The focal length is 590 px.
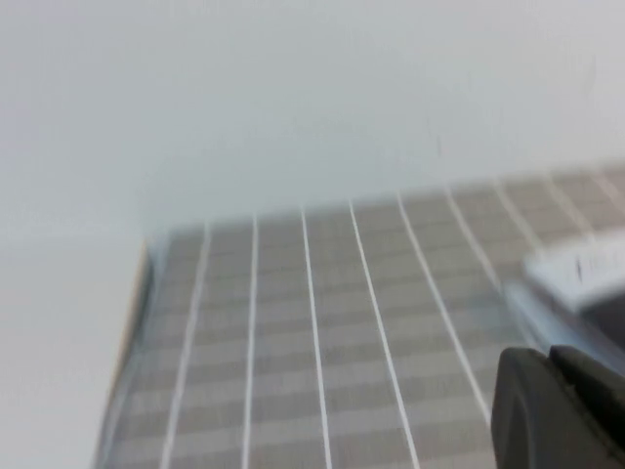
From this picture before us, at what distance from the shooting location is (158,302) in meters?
0.465

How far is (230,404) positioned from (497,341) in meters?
0.179

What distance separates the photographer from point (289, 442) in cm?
34.2

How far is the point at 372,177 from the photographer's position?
53.4 cm

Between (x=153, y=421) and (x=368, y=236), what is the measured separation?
241 millimetres

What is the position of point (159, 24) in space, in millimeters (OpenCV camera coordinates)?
(-109, -159, 435)

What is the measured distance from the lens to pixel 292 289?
0.462 metres

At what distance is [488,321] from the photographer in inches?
16.17

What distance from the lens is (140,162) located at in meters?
0.497

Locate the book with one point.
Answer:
(581, 269)

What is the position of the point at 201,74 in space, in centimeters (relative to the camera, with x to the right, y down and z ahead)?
(-8.3, -13.0, 46.1)

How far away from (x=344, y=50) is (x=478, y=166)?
16.7 centimetres

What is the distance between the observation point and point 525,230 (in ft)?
1.641

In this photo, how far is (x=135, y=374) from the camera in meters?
0.400

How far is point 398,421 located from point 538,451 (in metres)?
0.282
